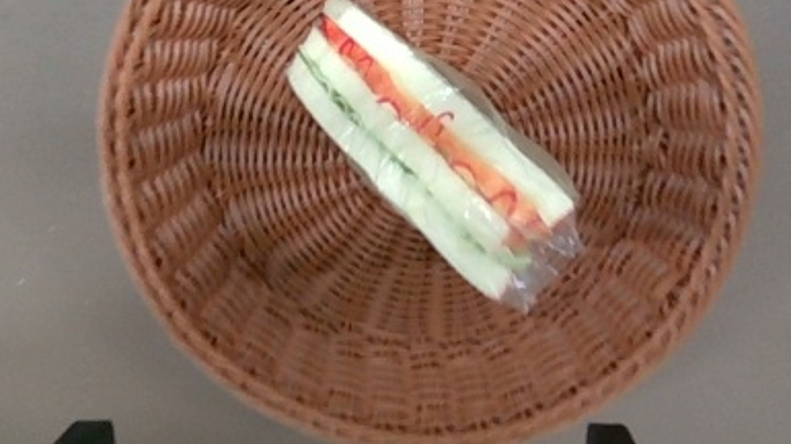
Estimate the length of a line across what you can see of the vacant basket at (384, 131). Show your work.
Actual size: about 28.8 cm
Endpoints: (101, 131), (759, 131)
Apparent size = 759 - 101 = 658 px
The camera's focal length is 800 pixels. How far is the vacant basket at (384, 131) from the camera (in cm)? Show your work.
Distance from the camera = focal length * actual size / apparent size = 800 * 28.8 / 658 = 35.0 cm
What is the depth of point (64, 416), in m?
0.450
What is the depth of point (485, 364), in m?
0.414
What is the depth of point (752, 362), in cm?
44.2
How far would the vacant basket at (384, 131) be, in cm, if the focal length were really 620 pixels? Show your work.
Distance from the camera = focal length * actual size / apparent size = 620 * 28.8 / 658 = 27.1 cm
